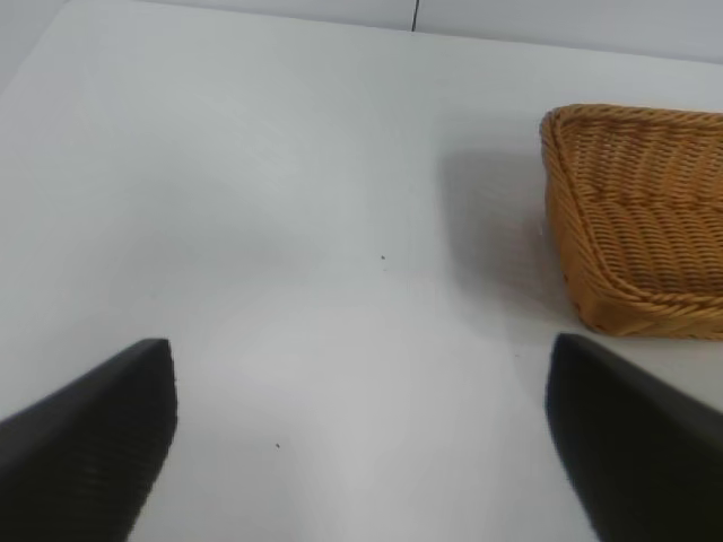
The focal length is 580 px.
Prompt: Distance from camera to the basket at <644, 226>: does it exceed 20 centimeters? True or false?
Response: True

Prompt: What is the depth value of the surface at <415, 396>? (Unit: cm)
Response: 39.1 centimeters or so.

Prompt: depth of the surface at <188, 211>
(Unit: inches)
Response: Approximately 18.8 inches.

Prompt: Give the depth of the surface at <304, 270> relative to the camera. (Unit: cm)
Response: About 45.0 centimeters.

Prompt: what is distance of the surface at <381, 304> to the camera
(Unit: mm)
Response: I'd say 437 millimeters.

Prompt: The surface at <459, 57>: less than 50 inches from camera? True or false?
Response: True

